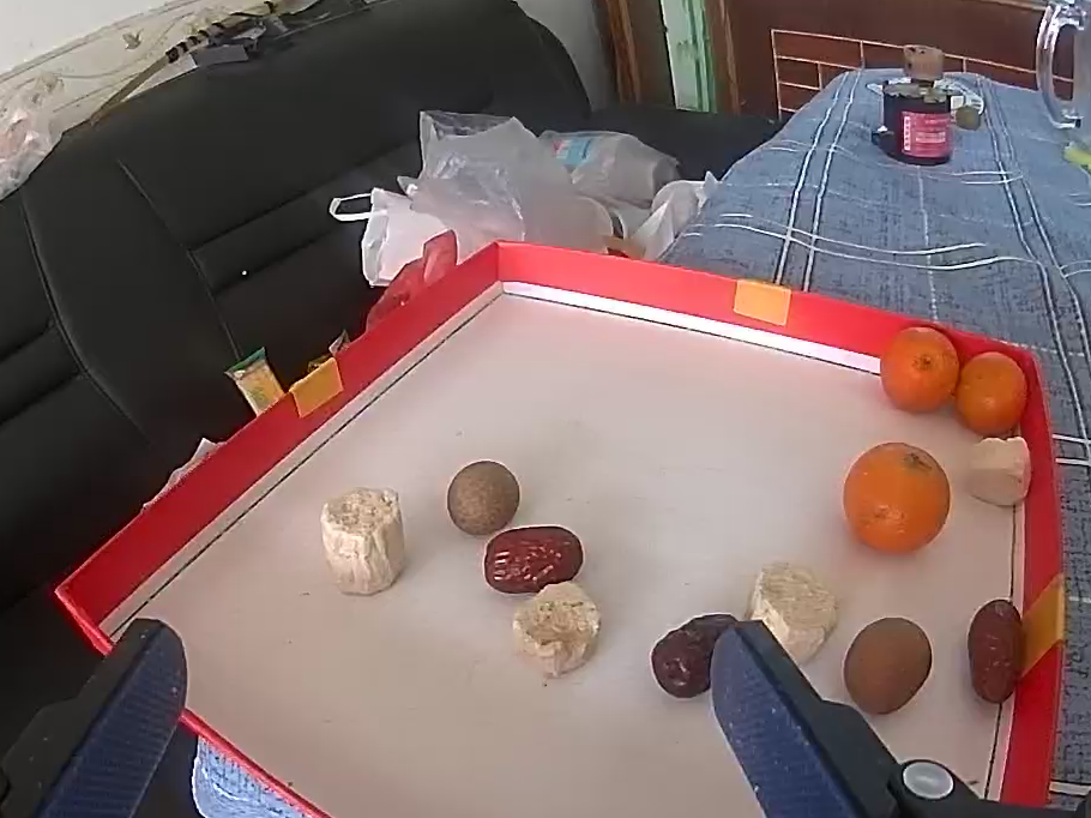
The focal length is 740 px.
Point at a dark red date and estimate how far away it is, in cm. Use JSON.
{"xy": [525, 557], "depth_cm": 20.4}
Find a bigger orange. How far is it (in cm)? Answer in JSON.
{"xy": [891, 492], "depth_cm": 18.9}
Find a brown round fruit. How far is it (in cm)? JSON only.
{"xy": [891, 660], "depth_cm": 15.4}
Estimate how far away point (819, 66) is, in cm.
109.4
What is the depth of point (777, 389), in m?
0.275
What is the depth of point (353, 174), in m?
1.073
